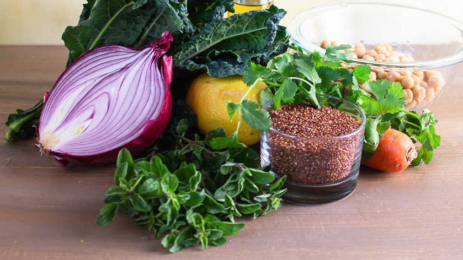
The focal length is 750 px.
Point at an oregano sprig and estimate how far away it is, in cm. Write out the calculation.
Pixel: (191, 191)
Edge pixels: (105, 199), (282, 183)
Size in pixels = sqrt((282 - 105)**2 + (199 - 183)**2) = 178 px
Physical size ~ 13.0 cm
Depth = focal length * physical size / size in pixels = 750 * 13.0 / 178 = 54.8 cm
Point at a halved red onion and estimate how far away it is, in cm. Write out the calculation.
Pixel: (107, 104)
Edge pixels: (42, 149), (170, 58)
Size in pixels = sqrt((170 - 42)**2 + (149 - 58)**2) = 157 px
Physical size ~ 12.8 cm
Depth = focal length * physical size / size in pixels = 750 * 12.8 / 157 = 61.1 cm
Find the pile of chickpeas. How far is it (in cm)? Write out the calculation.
Pixel: (408, 79)
Edge pixels: (325, 39), (435, 93)
Size in pixels = sqrt((435 - 325)**2 + (93 - 39)**2) = 123 px
Physical size ~ 11.3 cm
Depth = focal length * physical size / size in pixels = 750 * 11.3 / 123 = 68.9 cm
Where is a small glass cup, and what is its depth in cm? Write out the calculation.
Pixel: (316, 160)
Edge pixels: (271, 172), (362, 146)
Size in pixels = sqrt((362 - 271)**2 + (172 - 146)**2) = 95 px
Physical size ~ 7.2 cm
Depth = focal length * physical size / size in pixels = 750 * 7.2 / 95 = 56.8 cm
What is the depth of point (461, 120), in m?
0.727
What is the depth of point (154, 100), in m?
0.610
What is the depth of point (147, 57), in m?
0.619
